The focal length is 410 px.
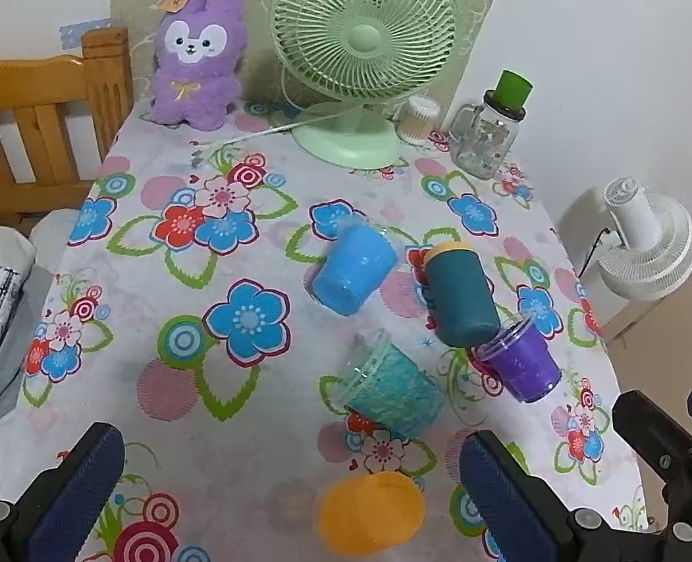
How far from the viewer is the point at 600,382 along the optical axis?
45.4 centimetres

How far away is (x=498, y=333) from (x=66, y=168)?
0.78m

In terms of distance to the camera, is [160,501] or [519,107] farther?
[519,107]

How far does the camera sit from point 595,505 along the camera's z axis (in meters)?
0.35

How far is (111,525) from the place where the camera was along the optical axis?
23.4 cm

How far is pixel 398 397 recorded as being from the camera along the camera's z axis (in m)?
0.31

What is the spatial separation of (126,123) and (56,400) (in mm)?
448

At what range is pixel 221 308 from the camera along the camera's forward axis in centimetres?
38.2

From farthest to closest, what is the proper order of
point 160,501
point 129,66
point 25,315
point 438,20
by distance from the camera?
point 129,66
point 25,315
point 438,20
point 160,501

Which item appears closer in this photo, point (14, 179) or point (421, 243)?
point (421, 243)

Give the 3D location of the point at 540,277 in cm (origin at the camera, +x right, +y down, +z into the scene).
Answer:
(28.2, -0.9, 53.9)

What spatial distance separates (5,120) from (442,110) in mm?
827

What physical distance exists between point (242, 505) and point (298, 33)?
1.542 feet

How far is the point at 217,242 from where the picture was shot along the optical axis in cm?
43.1

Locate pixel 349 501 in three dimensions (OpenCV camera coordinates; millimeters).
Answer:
(6, 143, 237)

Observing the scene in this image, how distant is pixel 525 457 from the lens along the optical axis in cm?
36.5

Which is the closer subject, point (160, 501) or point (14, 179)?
point (160, 501)

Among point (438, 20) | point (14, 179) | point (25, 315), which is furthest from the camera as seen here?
point (14, 179)

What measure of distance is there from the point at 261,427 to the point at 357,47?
396 mm

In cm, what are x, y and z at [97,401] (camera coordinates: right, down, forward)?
(-21.4, 10.4, 29.2)

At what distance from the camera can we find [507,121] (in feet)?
1.85

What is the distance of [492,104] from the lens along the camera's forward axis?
55.6 centimetres

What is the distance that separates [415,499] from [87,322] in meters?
0.33
